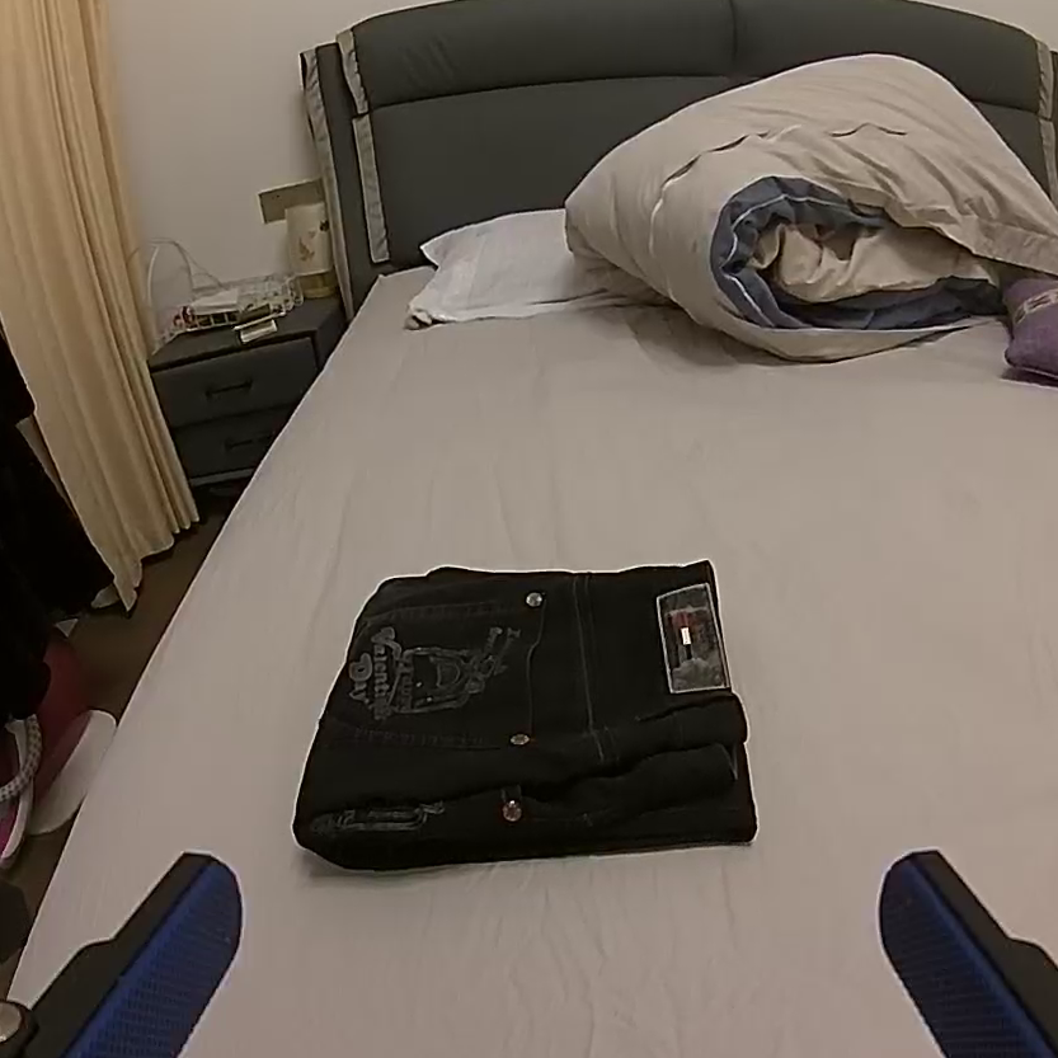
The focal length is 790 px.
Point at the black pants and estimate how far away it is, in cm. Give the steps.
Location: (529, 718)
Opposite edges: (316, 728), (737, 695)
Size in pixels = √((737 - 316)² + (728 - 695)²) = 422 px
Physical size ≈ 26.6 cm
Distance = focal length × physical size / size in pixels = 790 × 26.6 / 422 = 49.8 cm
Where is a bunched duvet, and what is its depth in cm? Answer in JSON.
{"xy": [824, 220], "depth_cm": 105.8}
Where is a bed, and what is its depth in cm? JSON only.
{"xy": [939, 703], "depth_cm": 49.7}
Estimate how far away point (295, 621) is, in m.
0.647
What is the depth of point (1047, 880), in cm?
37.2
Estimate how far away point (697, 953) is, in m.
0.375
